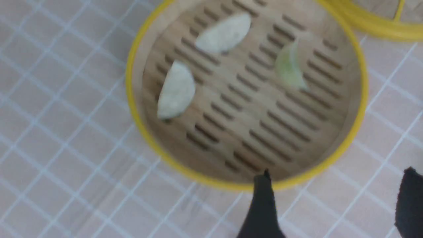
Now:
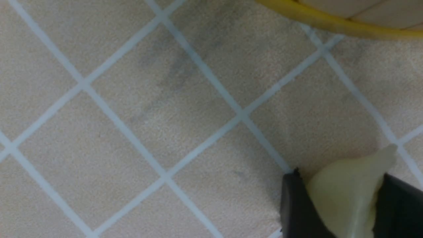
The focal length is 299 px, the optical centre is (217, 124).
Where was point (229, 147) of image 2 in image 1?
out of view
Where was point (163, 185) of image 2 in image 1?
out of view
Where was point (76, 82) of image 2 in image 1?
[154, 228]
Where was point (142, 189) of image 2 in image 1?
out of view
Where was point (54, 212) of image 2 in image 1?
out of view
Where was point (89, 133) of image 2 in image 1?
out of view
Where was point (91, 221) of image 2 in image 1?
out of view
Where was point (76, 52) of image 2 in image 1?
[153, 218]
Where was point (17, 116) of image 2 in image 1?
out of view
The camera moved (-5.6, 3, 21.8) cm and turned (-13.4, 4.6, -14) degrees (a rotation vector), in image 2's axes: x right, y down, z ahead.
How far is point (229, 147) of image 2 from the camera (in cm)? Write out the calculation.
Match in image 1: out of view, so can't triangulate
Depth by eye ≈ 12.0 cm
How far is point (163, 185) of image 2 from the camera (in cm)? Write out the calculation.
Match in image 1: out of view, so can't triangulate
Depth by eye ≈ 12.2 cm
